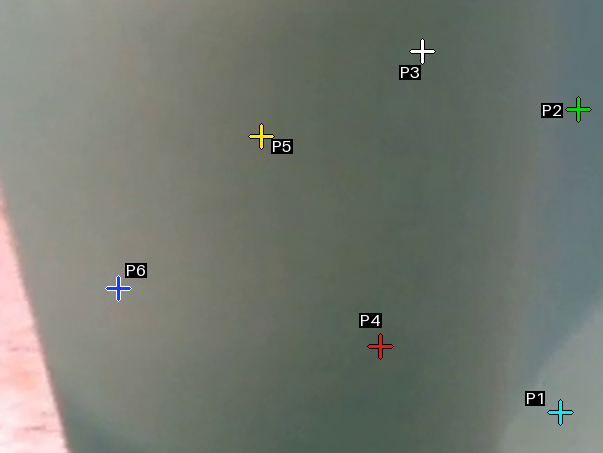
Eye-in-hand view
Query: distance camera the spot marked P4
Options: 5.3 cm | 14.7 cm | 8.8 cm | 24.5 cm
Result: 5.3 cm
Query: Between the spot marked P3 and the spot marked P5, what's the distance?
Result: 0.9 cm
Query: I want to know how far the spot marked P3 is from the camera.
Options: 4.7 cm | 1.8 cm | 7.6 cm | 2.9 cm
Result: 4.7 cm
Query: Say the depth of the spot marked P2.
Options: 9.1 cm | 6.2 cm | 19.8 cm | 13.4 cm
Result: 13.4 cm
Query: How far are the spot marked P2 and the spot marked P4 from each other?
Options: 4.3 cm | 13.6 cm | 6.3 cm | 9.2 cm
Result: 9.2 cm
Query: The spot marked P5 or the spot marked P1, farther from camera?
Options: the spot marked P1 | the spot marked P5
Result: the spot marked P1
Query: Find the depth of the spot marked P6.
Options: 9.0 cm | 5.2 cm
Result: 5.2 cm
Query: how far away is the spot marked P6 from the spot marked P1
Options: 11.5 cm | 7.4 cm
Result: 11.5 cm
